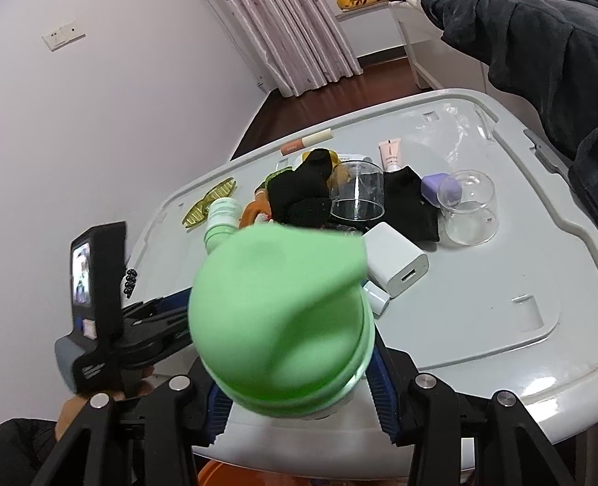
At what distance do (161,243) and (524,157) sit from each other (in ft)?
1.75

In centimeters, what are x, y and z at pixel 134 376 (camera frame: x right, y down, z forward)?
(-11.9, 9.3, 16.1)

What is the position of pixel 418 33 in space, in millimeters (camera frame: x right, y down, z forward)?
(403, -733, 709)

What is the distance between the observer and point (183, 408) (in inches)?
2.64

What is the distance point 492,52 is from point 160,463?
19.54 inches

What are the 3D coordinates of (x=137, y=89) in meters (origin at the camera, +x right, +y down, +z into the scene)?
(-0.596, -0.574, 0.805)

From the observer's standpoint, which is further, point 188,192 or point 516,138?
point 188,192

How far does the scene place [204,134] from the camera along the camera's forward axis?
1.15 metres

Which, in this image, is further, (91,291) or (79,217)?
(79,217)

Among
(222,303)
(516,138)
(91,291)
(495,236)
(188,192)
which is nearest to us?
(222,303)

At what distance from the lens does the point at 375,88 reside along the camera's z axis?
1400 mm

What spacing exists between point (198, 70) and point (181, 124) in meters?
0.40

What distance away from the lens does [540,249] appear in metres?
0.16

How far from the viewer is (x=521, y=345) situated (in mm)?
129

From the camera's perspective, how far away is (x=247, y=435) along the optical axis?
0.17 m

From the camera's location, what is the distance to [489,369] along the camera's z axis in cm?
13.1

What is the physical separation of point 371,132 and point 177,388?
1.244 feet

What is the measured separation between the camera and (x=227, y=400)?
0.262 feet

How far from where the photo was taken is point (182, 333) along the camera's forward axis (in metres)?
0.18

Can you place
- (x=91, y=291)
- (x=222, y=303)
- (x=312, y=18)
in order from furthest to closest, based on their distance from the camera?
(x=312, y=18), (x=91, y=291), (x=222, y=303)

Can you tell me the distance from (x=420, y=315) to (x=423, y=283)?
0.03 metres

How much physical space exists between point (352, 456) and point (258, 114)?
179.0 centimetres

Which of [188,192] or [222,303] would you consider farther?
[188,192]
